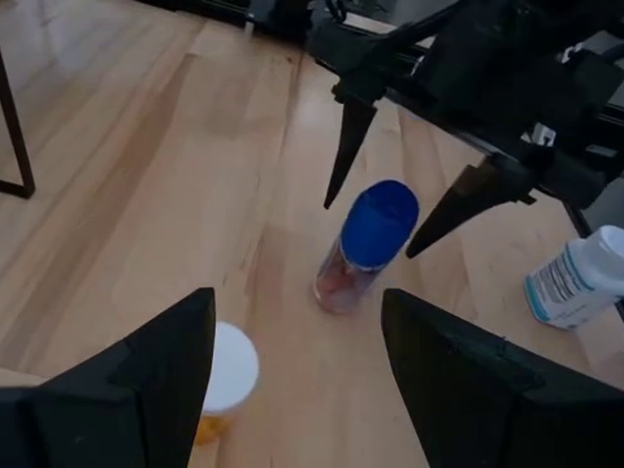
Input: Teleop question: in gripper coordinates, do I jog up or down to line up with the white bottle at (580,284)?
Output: Down.
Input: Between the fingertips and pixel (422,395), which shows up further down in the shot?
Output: Pixel (422,395).
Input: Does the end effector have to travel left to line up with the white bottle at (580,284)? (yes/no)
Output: No.
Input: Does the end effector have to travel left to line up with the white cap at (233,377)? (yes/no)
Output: Yes.
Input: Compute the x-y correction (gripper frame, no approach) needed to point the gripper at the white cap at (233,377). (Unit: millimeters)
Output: 26 mm to the left, 72 mm down.
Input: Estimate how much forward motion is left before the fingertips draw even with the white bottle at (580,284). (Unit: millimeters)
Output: About 194 mm.
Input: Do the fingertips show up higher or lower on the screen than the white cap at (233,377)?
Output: Higher.
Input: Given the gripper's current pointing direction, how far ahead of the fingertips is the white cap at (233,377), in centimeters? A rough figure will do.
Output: About 6 cm.
